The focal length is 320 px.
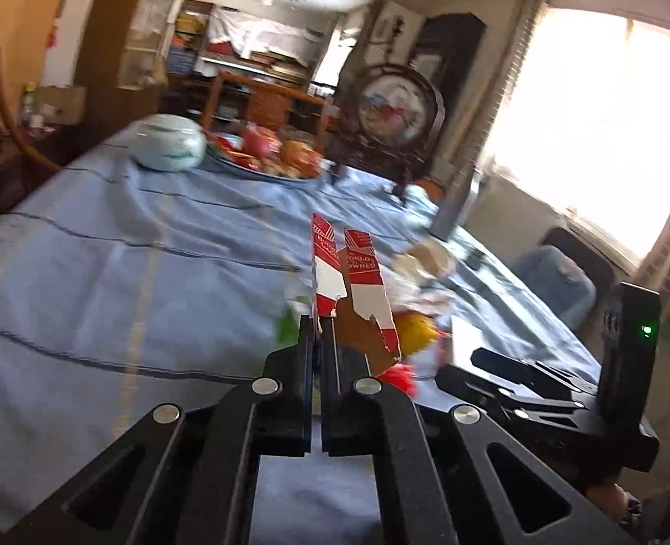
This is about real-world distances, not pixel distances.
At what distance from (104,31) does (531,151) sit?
2.835m

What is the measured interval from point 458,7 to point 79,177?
2.596 metres

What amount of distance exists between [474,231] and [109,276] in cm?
169.5

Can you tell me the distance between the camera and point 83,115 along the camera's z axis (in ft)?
5.033

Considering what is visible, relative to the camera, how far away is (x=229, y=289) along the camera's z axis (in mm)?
302

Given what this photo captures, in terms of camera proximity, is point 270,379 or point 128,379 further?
point 128,379

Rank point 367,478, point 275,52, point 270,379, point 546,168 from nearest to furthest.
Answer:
point 270,379
point 367,478
point 546,168
point 275,52

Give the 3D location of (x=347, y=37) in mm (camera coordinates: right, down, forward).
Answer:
(209, -3082, 3317)

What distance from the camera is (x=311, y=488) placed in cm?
15.8

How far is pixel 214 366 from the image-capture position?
0.222m

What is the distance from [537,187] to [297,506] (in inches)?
63.22

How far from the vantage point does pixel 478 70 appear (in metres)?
1.499

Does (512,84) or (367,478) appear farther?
(512,84)

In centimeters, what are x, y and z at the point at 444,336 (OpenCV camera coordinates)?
(13.6, 8.1, 37.0)

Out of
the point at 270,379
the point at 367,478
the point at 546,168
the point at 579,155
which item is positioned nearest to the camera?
the point at 270,379

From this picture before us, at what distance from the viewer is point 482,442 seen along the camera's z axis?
0.196 ft

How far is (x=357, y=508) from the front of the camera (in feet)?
0.508

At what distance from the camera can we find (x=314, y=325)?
11.6 centimetres

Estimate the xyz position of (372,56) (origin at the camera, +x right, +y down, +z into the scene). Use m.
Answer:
(0.395, -2.077, 2.520)

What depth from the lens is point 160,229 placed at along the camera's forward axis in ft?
1.075

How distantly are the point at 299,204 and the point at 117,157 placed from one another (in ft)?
1.158

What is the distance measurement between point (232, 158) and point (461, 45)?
5.969 ft

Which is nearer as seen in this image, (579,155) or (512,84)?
(579,155)
